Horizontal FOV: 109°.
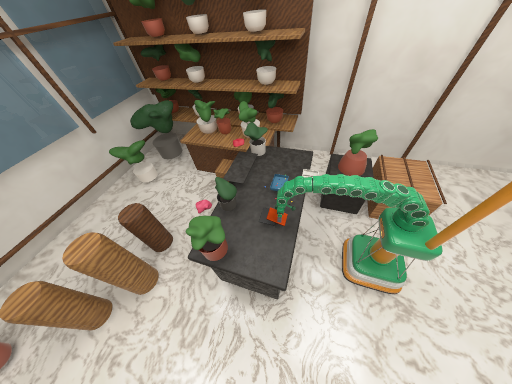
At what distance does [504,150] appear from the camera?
91.13 inches

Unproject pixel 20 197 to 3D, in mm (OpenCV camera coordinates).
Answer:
(-2684, 63, 2074)

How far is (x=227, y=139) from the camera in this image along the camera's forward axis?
2.531m

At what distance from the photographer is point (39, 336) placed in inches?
67.71

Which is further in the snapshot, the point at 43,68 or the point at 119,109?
the point at 119,109

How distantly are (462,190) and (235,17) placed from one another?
11.497 feet

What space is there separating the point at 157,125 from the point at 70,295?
7.721ft

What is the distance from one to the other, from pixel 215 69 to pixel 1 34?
1998mm

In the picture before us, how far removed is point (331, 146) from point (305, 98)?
904 millimetres

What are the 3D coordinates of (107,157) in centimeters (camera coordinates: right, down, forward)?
(-234.4, -54.5, 287.3)

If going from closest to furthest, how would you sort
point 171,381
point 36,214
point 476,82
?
point 171,381
point 476,82
point 36,214

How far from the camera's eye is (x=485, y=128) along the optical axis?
7.245 ft

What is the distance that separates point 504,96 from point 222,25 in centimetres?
319.1

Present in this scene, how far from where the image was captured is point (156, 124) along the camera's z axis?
2861 millimetres

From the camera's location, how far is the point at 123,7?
7.512ft

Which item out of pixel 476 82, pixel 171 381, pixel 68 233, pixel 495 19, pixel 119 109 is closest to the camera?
pixel 171 381

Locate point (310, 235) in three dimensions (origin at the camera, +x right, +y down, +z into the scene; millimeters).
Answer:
(642, 512, 2144)

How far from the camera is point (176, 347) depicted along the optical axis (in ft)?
5.183

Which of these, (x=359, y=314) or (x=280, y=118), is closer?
(x=359, y=314)

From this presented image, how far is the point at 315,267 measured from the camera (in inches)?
75.11

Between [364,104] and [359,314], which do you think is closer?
[359,314]

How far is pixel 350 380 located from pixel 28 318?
2.316 meters

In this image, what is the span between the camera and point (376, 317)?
1595 millimetres
